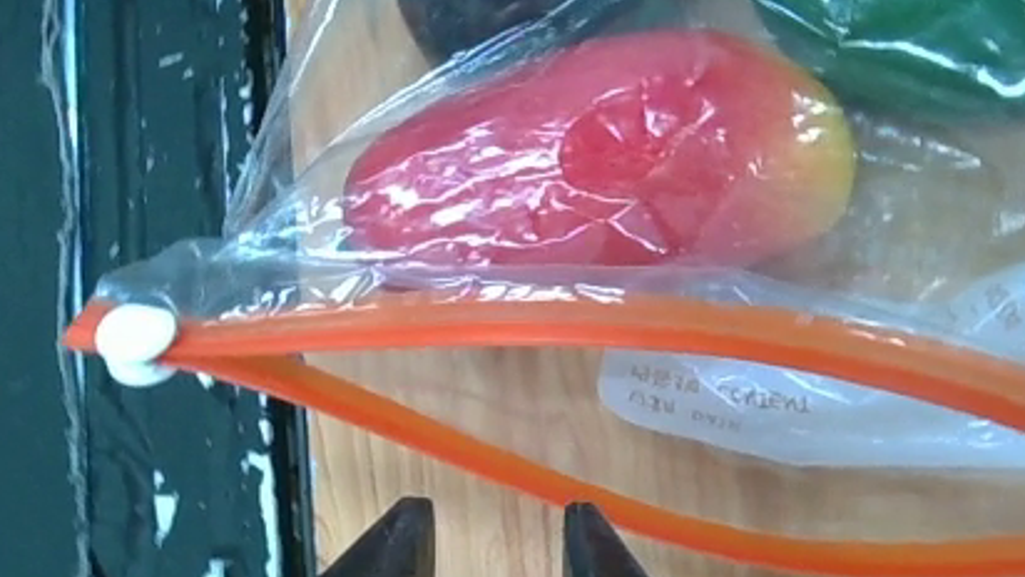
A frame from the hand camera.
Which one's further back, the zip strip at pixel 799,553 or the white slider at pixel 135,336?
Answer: The zip strip
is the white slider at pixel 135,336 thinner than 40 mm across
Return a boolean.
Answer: True
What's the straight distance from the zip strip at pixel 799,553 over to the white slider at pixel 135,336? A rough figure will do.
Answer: Around 157 mm
